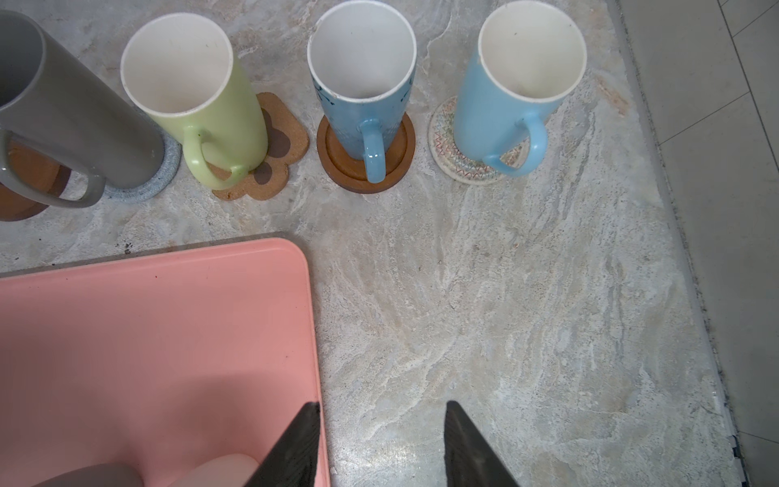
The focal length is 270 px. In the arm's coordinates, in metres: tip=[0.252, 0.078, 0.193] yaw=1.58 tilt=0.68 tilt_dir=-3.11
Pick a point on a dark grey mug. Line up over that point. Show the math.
Dark grey mug: pixel (63, 106)
Spot straight below the gripper: (375, 358)
Gap right in the image ≈ -0.240 m
Gap up in the image ≈ 0.186 m
Image right, in the arm's axes = (cos(yaw), sin(yaw)) = (cos(1.58), sin(1.58)) = (-0.009, 1.000)
Image up, in the arm's axes = (-sin(yaw), cos(yaw)) = (-1.000, -0.009)
Move = gap right × image right + gap up × image up = -0.240 × (-0.009, 1.000) + 0.186 × (-1.000, -0.009) = (-0.184, -0.242) m
Target = tip + move = (0.252, 0.078) + (-0.184, -0.242) = (0.068, -0.164) m
Distance to move = √((-0.184)² + (-0.242)²) = 0.304 m
Lined up already (within 0.02 m)? 0.304 ≥ 0.02, so no
